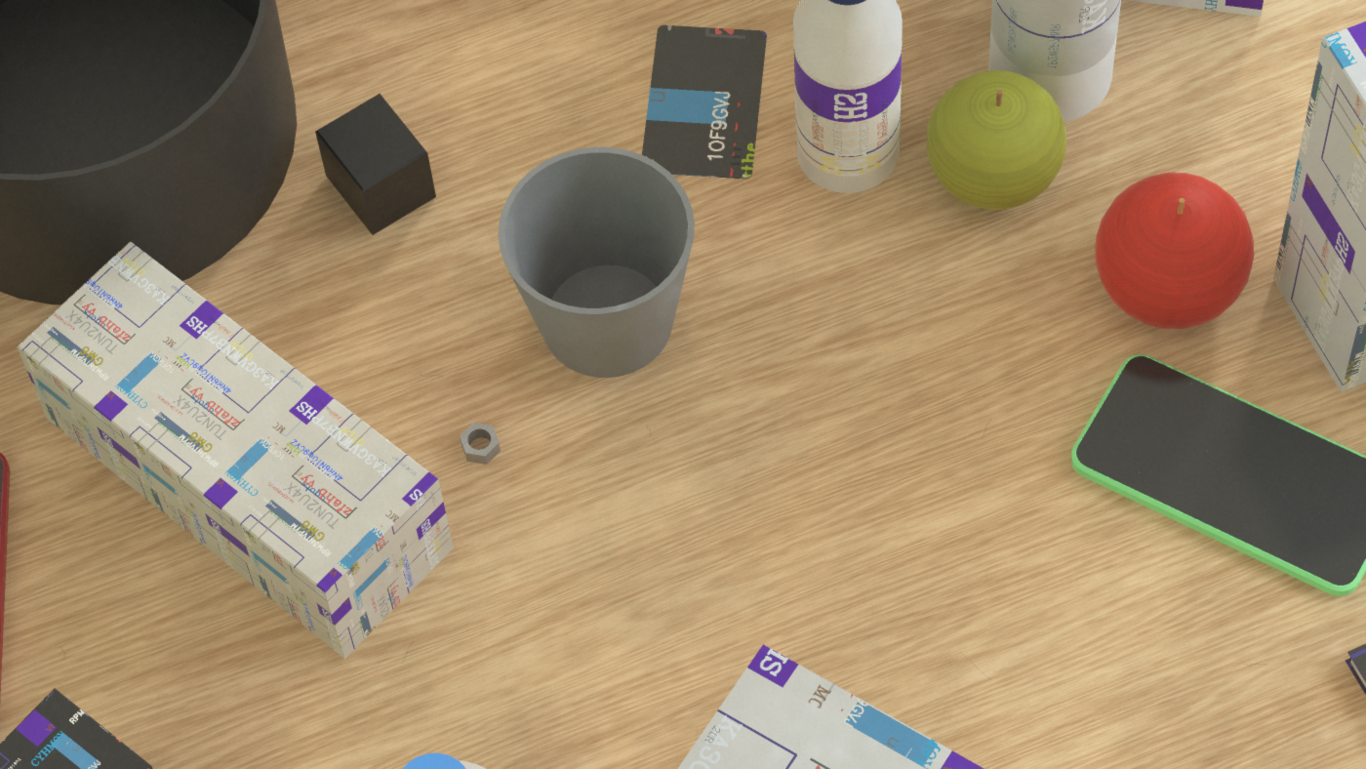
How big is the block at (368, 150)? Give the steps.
Real size ≈ 5.6 cm
Endpoints: (346, 113), (406, 213)
Size in the image = √((406 − 346)² + (213 − 113)²) = 117 px
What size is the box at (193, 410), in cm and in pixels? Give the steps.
Real size ≈ 20.4 cm
Endpoints: (62, 304), (414, 587)
Size in the image = √((414 − 62)² + (587 − 304)²) = 452 px
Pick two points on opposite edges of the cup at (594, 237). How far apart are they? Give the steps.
Real size ≈ 10.4 cm
Endpoints: (564, 364), (616, 148)
Size in the image = √((616 − 564)² + (364 − 148)²) = 222 px
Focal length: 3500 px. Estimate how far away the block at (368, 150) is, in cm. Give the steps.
Depth = focal length × real size ÷ size in the image = 3500 × 5.6 ÷ 117 = 167.5 cm
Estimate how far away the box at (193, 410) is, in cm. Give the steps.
Depth = focal length × real size ÷ size in the image = 3500 × 20.4 ÷ 452 = 158.0 cm
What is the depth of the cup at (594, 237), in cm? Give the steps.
Depth = focal length × real size ÷ size in the image = 3500 × 10.4 ÷ 222 = 164.0 cm
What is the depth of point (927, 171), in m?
1.674
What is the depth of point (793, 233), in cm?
166.0
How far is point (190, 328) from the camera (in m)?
1.568
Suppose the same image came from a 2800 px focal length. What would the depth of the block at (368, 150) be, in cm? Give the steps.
Depth = focal length × real size ÷ size in the image = 2800 × 5.6 ÷ 117 = 134.0 cm
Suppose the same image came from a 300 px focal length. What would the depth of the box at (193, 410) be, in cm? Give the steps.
Depth = focal length × real size ÷ size in the image = 300 × 20.4 ÷ 452 = 13.5 cm
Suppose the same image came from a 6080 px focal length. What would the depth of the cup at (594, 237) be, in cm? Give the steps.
Depth = focal length × real size ÷ size in the image = 6080 × 10.4 ÷ 222 = 284.8 cm
